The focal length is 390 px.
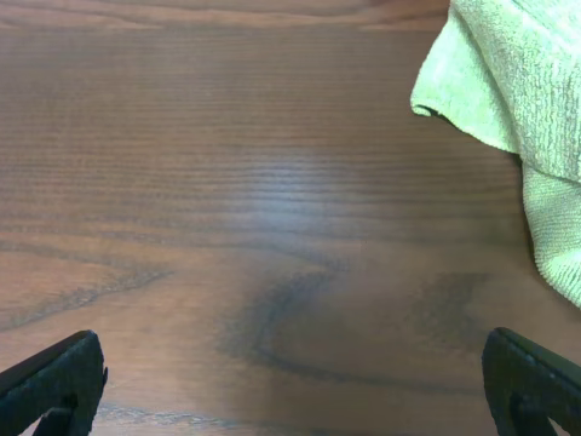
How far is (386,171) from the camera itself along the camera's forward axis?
8.71 inches

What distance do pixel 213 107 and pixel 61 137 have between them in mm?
91

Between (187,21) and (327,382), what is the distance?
0.824ft

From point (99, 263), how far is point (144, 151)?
0.069 metres

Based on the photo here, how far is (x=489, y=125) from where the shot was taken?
22.7 centimetres

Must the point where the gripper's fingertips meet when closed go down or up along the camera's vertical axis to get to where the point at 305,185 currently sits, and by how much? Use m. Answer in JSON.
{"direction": "up", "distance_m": 0.052}

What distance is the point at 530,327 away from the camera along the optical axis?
184 millimetres

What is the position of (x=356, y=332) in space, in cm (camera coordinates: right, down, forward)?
(3.1, 5.3, 18.2)

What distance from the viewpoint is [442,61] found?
236 millimetres

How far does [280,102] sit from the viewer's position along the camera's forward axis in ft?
0.798

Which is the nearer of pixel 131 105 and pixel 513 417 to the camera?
pixel 513 417

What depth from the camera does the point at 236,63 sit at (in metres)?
0.257

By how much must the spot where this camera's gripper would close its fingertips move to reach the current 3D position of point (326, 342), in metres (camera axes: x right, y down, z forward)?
(0.017, 0.022, 0.085)

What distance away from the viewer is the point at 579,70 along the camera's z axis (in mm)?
169

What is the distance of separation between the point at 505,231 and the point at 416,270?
5.4 cm

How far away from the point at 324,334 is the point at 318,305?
14 mm

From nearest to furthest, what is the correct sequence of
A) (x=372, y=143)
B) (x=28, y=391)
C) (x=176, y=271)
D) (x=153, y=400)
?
(x=28, y=391)
(x=153, y=400)
(x=176, y=271)
(x=372, y=143)

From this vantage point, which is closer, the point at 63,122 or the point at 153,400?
the point at 153,400

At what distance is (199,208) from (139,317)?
0.062 meters

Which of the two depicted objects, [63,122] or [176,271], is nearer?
[176,271]

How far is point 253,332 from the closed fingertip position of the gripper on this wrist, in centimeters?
9.0

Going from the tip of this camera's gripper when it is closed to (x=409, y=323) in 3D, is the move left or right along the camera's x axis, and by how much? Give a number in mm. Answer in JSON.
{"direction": "right", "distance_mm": 57}

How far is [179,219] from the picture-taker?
8.12 inches

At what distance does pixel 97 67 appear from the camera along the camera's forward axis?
0.254 metres

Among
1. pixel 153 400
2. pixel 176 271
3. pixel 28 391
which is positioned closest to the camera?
pixel 28 391

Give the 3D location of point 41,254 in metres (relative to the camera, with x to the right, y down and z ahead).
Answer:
(-0.126, 0.019, 0.196)

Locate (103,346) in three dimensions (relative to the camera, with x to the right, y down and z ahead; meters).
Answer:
(-0.085, 0.059, 0.177)
